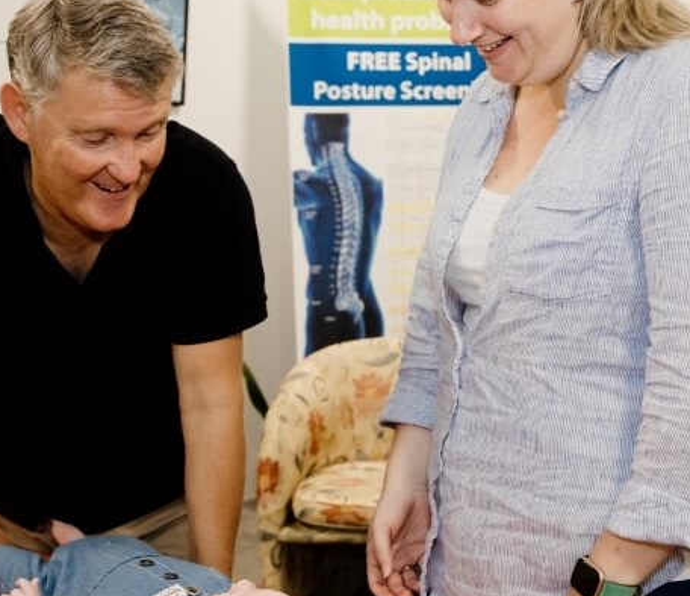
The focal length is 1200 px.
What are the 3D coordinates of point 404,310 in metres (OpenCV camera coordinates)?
(0.23, 0.05, 4.60)

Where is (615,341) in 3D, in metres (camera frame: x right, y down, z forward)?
(0.28, 0.04, 1.24)

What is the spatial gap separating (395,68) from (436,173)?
16.8 inches

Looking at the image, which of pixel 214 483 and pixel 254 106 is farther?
pixel 254 106

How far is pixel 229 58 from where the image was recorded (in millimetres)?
4718

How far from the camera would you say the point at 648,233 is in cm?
119

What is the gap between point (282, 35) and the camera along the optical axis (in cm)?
493

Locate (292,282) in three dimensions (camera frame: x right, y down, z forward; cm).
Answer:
(-22, -7, 502)

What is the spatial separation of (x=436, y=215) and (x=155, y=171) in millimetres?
419

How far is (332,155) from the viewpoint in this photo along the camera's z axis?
4498mm

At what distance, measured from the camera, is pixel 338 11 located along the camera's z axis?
14.8 feet

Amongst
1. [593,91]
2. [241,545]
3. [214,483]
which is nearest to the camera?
[593,91]

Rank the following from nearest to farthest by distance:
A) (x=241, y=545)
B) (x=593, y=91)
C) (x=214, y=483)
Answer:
1. (x=593, y=91)
2. (x=214, y=483)
3. (x=241, y=545)

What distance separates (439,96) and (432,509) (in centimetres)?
335

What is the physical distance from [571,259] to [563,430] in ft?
0.60

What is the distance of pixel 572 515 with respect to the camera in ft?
4.17

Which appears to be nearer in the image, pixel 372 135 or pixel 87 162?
pixel 87 162

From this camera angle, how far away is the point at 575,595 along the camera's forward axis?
123 centimetres

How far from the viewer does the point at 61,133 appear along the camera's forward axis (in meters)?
1.45

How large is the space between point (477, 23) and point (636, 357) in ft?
1.31

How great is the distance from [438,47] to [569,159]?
343cm

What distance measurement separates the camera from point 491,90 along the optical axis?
1520 millimetres

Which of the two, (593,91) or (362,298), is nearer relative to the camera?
(593,91)
